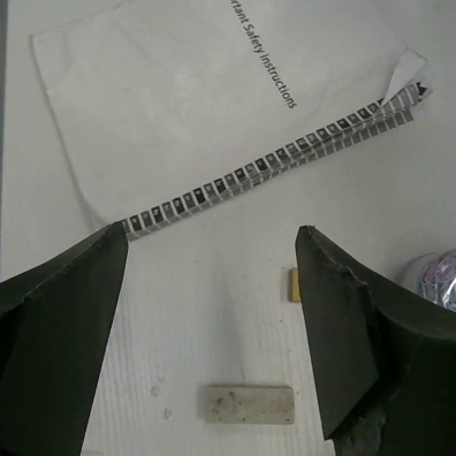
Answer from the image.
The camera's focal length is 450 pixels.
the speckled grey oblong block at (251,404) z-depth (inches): 10.7
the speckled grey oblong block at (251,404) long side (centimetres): 5.6
